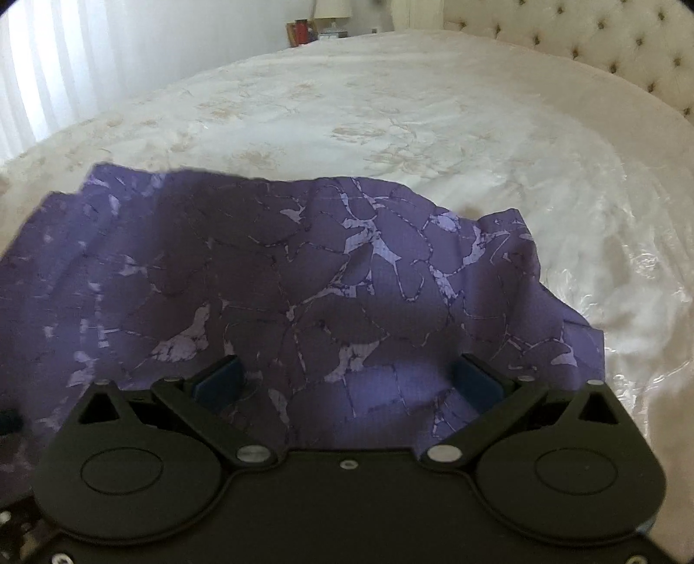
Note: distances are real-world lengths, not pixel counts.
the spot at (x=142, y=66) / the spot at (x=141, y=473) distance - 154 cm
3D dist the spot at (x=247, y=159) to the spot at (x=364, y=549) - 29 cm
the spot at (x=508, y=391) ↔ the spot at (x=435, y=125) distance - 30 cm
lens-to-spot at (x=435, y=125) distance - 30 cm
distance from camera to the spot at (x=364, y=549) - 4 cm
